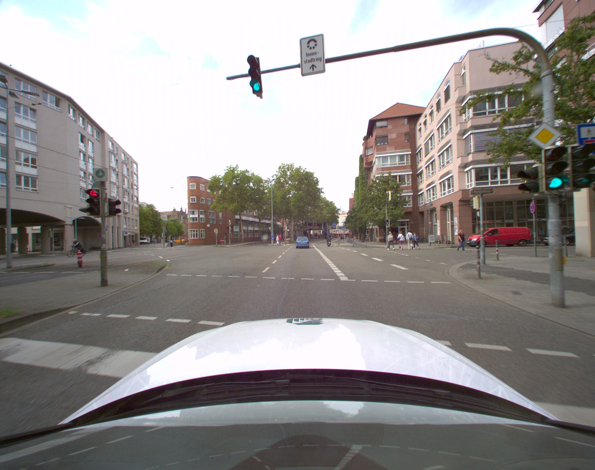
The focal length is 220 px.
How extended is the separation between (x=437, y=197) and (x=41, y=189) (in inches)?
1961

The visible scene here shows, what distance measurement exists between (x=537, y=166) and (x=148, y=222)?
79.0m

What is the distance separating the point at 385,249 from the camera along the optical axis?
20636mm

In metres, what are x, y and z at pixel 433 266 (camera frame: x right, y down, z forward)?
(5.87, 1.44, 9.91)

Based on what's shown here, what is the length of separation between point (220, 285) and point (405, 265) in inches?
316

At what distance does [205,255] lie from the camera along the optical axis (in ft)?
58.2

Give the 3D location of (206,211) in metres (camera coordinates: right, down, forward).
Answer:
(-25.57, -5.90, 59.81)

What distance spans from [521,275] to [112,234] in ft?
179

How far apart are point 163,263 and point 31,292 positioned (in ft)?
18.0

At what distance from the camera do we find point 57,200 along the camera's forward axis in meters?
28.2

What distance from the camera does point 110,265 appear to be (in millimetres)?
12748

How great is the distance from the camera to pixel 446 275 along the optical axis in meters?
7.78

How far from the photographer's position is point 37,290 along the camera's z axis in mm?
6407

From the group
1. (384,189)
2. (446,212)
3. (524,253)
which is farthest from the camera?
(384,189)

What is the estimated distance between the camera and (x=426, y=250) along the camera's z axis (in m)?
17.2

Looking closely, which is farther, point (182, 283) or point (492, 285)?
point (182, 283)

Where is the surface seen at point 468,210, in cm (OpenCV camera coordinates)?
(1793, -243, 2390)

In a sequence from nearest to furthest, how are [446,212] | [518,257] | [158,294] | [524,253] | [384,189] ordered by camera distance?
[158,294] → [518,257] → [524,253] → [446,212] → [384,189]

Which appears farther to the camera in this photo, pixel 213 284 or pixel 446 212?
pixel 446 212

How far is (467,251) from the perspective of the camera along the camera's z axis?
52.4ft

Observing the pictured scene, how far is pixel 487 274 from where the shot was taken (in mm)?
7686

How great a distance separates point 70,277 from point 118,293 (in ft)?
14.3

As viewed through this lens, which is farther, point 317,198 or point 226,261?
point 317,198
